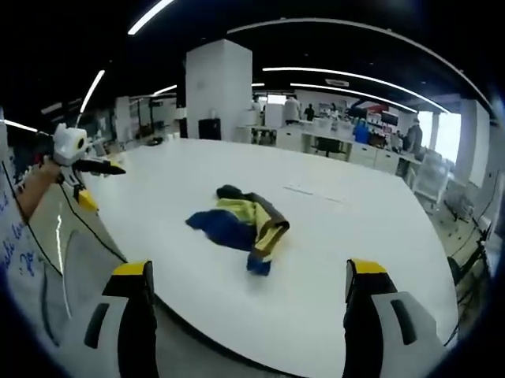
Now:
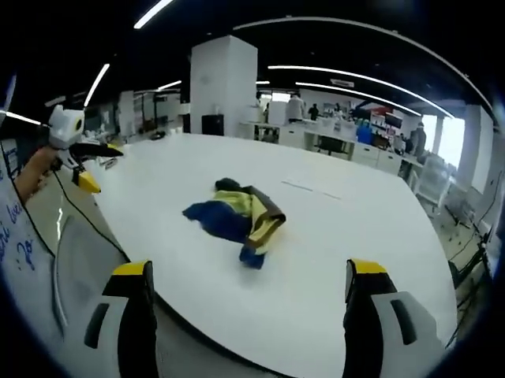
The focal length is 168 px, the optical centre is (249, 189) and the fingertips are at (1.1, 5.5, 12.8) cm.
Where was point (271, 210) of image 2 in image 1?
[274, 218]
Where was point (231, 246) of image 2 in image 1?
[238, 255]
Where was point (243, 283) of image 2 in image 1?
[249, 291]
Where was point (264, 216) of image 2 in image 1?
[269, 224]
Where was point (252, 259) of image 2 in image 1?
[259, 267]
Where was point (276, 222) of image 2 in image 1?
[280, 229]
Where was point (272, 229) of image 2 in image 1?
[277, 237]
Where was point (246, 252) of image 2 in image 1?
[253, 261]
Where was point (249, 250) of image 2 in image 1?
[256, 259]
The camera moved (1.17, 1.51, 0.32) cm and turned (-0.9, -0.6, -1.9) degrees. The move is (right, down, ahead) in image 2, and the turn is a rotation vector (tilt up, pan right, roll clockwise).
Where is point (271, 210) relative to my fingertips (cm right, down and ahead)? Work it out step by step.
Match in image 1: (274, 218)
Lens distortion: small
With the camera's turn undone = (274, 218) rotated by (0.9, 0.6, 1.9) degrees = (275, 216)
Disparity in y = 216 - 210 = 6 px, too small to triangulate
Depth ~ 39.1 cm
Right of the camera = (x - centre x) * depth / focal length = (271 - 249) * 39.1 / 168 = 5.1 cm
Down from the camera = (y - centre y) * depth / focal length = (210 - 189) * 39.1 / 168 = 4.9 cm
Offset = (right, down, depth) - fingertips = (5.1, 4.9, 39.1) - (1.1, 5.5, 12.8) = (4.0, -0.6, 26.3) cm
Between the fingers? no
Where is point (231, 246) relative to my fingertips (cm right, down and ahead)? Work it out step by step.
Match in image 1: (238, 255)
Lens distortion: small
With the camera's turn undone = (238, 255) rotated by (0.9, 0.6, 1.9) degrees = (238, 252)
Disparity in x = 238 - 231 = 7 px, too small to triangulate
Depth ~ 35.9 cm
Right of the camera ~ -4.0 cm
Down from the camera ~ 12.9 cm
Offset = (right, down, depth) - fingertips = (-4.0, 12.9, 35.9) - (1.1, 5.5, 12.8) = (-5.1, 7.4, 23.1) cm
Between the fingers? no
